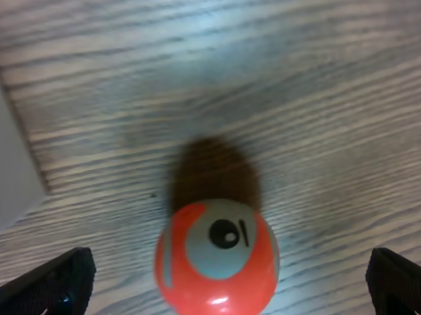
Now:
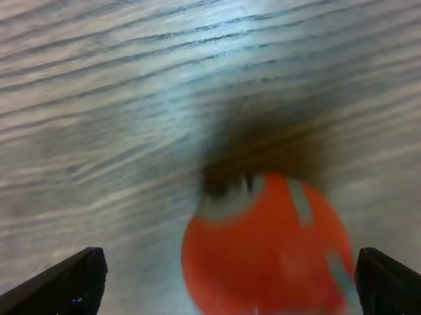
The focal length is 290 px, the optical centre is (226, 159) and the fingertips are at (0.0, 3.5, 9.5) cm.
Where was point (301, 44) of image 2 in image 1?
out of view
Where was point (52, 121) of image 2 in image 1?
[177, 56]
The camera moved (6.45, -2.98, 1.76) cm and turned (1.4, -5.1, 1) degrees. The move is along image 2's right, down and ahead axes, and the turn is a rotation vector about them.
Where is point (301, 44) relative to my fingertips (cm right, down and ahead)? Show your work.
Same point in image 1: out of view, so can't triangulate
Depth by eye ≈ 11.4 cm
Right of the camera = (x - centre x) · depth / focal length = (301 - 226) · 11.4 / 290 = 2.9 cm
Down from the camera = (y - centre y) · depth / focal length = (44 - 159) · 11.4 / 290 = -4.5 cm
Offset = (right, down, depth) - fingertips = (2.9, -4.5, 11.4) - (0.0, 3.5, 9.5) = (2.9, -8.0, 1.9) cm
Would the fingertips close on that exact spot? no
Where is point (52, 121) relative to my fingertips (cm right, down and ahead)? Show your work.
Same point in image 1: (177, 56)
Lens distortion: small
With the camera's turn undone = (177, 56) rotated by (-1.4, 5.1, -1) degrees = (202, 66)
Parallax in x = 202 - 52 = 150 px
Pixels from centre = 202 - 226 = -24 px
Depth = (focal length · move right - pixels from centre · move ahead) / parallax = (290 · 6.45 - (-24) · 1.76) / 150 = (1870.5 - (-42.24)) / 150 = 1912.74 / 150 = 12.8 cm
Right of the camera = (x - centre x) · depth / focal length = (52 - 226) · 12.8 / 290 = -7.7 cm
Down from the camera = (y - centre y) · depth / focal length = (121 - 159) · 12.8 / 290 = -1.7 cm
Offset = (right, down, depth) - fingertips = (-7.7, -1.7, 12.8) - (0.0, 3.5, 9.5) = (-7.7, -5.2, 3.3) cm
Would the fingertips close on that exact spot? no
